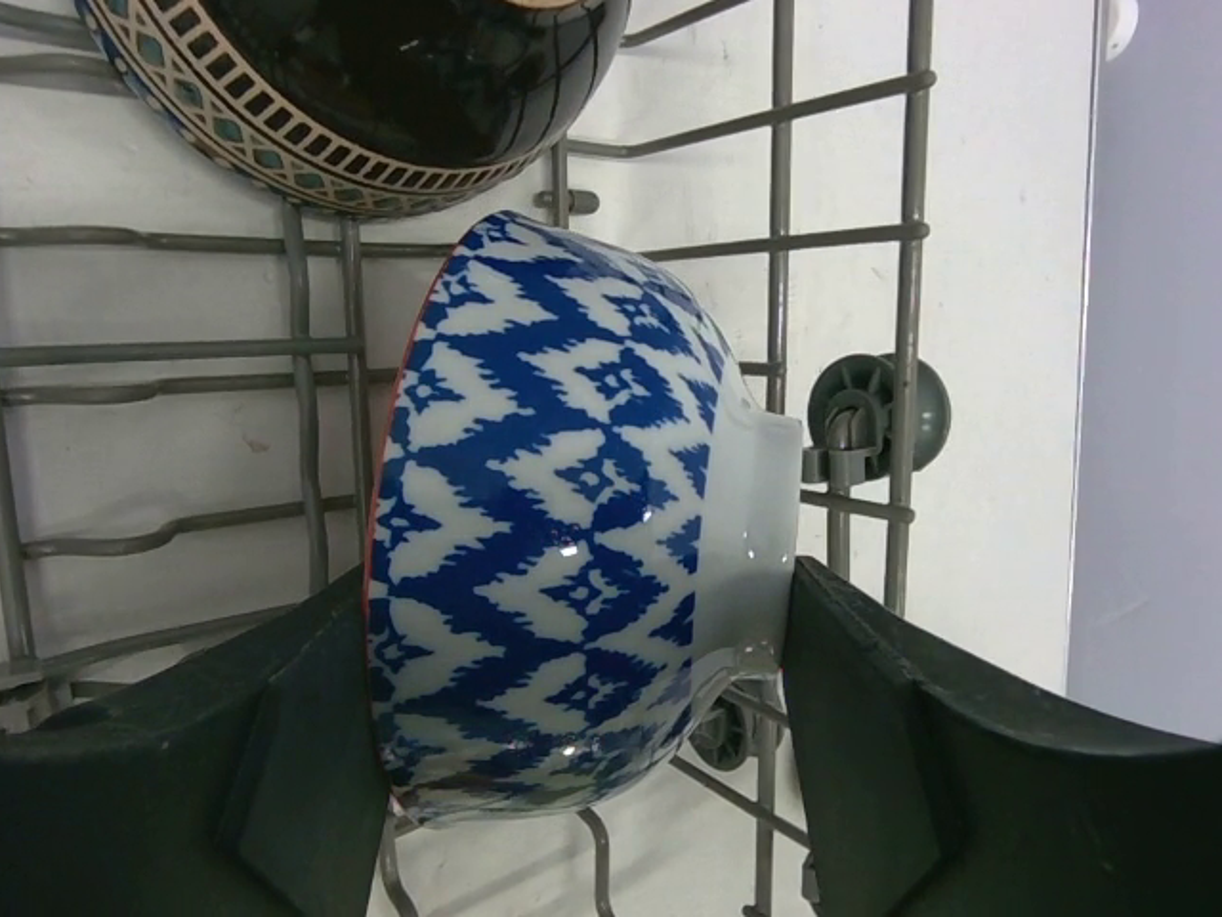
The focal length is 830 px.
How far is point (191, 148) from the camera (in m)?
0.165
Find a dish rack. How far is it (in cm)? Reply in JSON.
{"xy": [29, 686], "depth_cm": 15.3}
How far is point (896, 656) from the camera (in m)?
0.092
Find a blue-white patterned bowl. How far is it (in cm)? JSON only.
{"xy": [585, 514], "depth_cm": 11.0}
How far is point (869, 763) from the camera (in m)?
0.092
